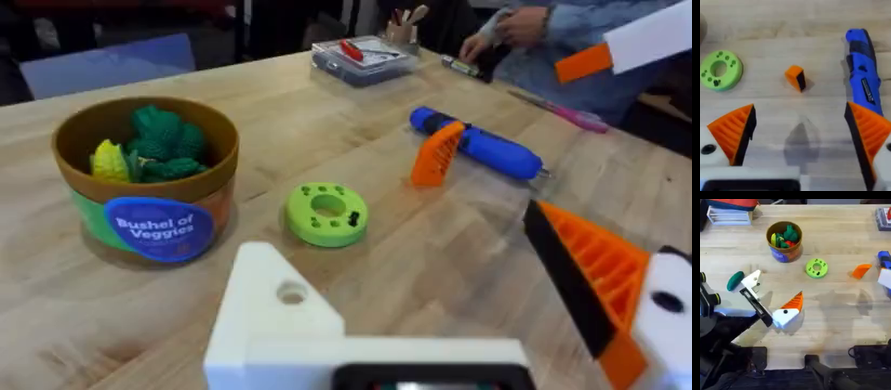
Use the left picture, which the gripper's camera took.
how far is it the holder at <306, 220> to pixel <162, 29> ~3.394 m
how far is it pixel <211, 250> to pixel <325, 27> ~2.397 m
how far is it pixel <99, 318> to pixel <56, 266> ~0.068 m
